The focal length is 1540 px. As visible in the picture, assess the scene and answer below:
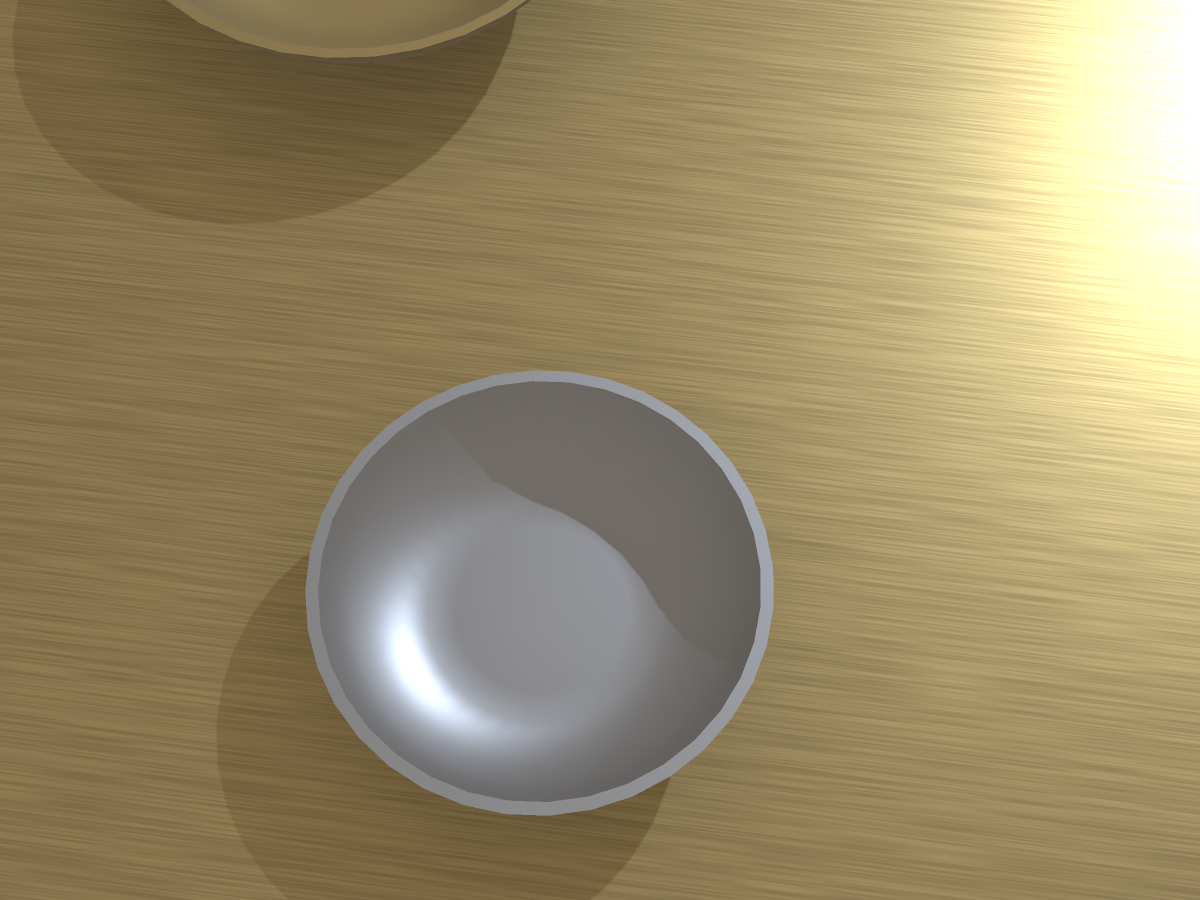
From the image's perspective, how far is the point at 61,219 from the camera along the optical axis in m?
0.432

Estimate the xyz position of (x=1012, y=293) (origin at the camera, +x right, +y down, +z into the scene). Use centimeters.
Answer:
(11.3, -4.3, 42.3)

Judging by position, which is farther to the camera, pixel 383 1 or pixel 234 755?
pixel 383 1

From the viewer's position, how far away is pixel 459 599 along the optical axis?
383 mm

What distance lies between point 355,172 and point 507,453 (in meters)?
0.103

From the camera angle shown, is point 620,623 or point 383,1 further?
point 383,1

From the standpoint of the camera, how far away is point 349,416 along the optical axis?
1.337 feet

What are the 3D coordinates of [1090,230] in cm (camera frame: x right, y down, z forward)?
(13.7, -6.1, 43.1)

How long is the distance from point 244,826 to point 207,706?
31 mm

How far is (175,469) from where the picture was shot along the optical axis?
0.401 m

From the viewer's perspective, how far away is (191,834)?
0.364m

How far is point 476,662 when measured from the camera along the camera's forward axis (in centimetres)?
37.6

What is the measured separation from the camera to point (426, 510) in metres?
0.388

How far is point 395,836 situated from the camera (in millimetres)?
363

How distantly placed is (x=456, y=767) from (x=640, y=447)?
0.092 m

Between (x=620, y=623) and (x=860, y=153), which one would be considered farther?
(x=860, y=153)

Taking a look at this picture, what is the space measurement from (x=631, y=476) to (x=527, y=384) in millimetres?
35

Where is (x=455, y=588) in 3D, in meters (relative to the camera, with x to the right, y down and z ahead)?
(-0.036, 0.035, 0.384)

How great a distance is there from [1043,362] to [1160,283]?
0.140ft

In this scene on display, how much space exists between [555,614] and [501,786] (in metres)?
0.049

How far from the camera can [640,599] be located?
0.383 meters
